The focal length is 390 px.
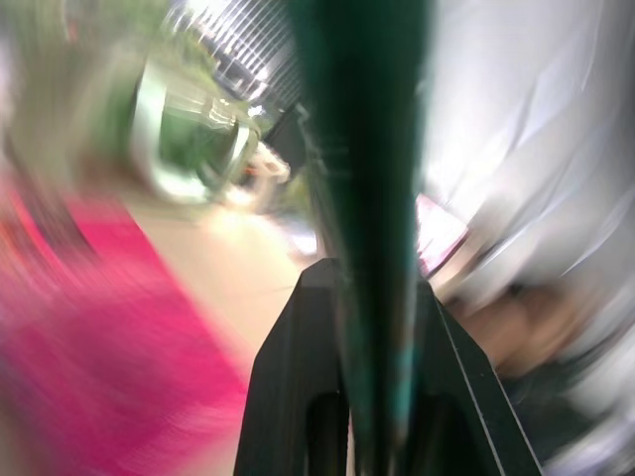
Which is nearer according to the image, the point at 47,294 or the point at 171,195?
the point at 47,294

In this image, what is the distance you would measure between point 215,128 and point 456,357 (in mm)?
469

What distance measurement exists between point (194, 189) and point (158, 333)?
0.904ft

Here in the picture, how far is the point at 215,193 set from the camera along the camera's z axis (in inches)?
21.59

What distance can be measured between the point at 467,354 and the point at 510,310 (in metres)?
0.905

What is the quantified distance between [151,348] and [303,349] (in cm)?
21.2

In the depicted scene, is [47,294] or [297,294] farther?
[47,294]

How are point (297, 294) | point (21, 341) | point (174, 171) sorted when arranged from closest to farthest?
1. point (297, 294)
2. point (21, 341)
3. point (174, 171)

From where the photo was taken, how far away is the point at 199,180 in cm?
50.2

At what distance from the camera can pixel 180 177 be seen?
46.2 cm

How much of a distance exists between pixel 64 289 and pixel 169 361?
7.5 centimetres

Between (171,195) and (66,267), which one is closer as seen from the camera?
(66,267)

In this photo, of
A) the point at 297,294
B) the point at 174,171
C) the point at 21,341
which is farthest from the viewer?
the point at 174,171

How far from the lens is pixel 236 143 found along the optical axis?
1.735 feet

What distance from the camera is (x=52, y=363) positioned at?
19.0 centimetres

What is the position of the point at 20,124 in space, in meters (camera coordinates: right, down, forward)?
(-0.262, -0.103, 0.339)

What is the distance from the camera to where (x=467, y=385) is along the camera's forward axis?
0.061m

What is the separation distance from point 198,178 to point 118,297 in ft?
0.889

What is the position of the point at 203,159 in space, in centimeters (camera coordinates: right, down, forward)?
(-14.2, -10.2, 48.7)

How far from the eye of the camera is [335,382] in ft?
0.198

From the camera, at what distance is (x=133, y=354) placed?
22.9 centimetres

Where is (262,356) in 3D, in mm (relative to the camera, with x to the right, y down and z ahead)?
(-9, 19, 65)

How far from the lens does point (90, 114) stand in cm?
34.5
